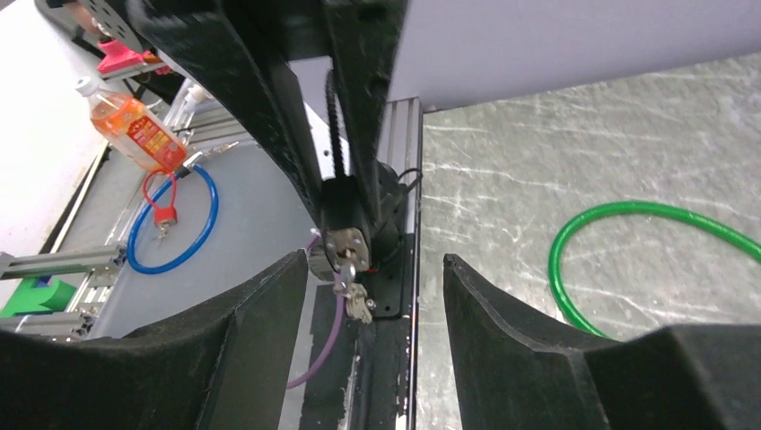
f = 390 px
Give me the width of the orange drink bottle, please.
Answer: roughly 9 centimeters
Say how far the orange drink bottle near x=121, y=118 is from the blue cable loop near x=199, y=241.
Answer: roughly 26 centimeters
